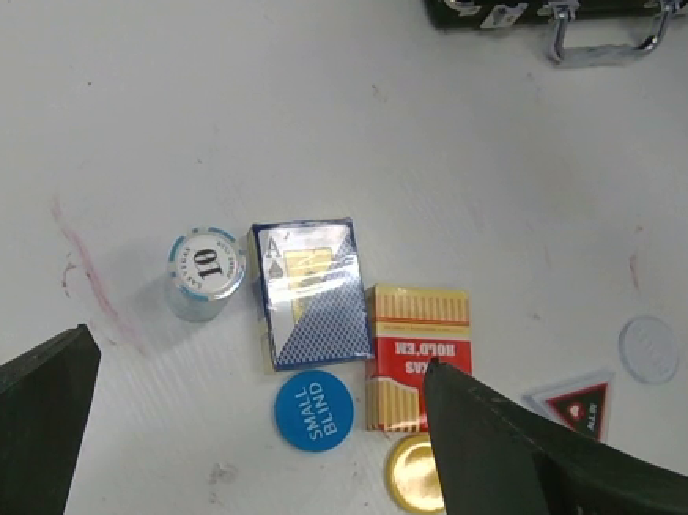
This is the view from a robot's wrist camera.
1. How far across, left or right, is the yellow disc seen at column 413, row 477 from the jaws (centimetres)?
9.3 right
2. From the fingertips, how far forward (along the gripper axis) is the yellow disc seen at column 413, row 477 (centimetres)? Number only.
8.1
